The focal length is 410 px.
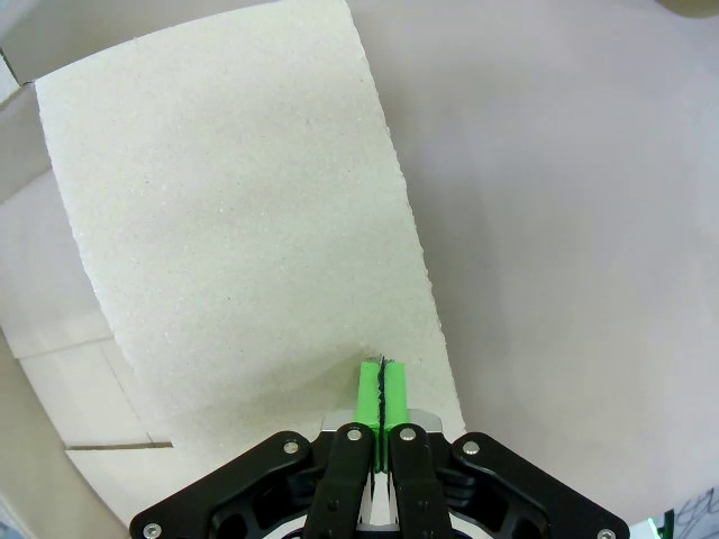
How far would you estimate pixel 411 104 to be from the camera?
0.629 ft

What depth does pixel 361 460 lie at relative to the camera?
0.092 metres

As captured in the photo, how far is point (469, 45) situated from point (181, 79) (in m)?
0.142

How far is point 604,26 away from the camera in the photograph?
0.166 metres

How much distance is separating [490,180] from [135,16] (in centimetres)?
23.1

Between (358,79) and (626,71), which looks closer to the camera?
(358,79)

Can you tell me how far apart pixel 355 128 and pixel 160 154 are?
6.6 cm

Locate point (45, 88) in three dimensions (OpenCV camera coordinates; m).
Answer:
(-0.110, -0.067, 0.100)

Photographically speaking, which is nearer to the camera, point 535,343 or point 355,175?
point 355,175

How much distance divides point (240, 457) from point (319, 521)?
0.099ft

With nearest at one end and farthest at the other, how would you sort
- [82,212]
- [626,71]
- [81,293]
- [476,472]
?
[476,472]
[82,212]
[626,71]
[81,293]

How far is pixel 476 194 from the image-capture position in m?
0.203

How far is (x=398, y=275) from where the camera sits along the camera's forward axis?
142mm

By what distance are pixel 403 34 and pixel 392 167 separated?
0.322 ft

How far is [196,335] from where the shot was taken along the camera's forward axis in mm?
136

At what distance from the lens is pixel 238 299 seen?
13.6cm

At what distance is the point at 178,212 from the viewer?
0.406 ft

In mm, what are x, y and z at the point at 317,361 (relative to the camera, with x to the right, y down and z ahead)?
(-16, 31, 149)

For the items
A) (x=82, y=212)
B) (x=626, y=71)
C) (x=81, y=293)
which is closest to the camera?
(x=82, y=212)

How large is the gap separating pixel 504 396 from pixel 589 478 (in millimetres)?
124

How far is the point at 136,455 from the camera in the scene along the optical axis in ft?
0.929

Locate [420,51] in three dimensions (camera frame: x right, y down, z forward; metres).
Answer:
(0.031, -0.115, 0.183)
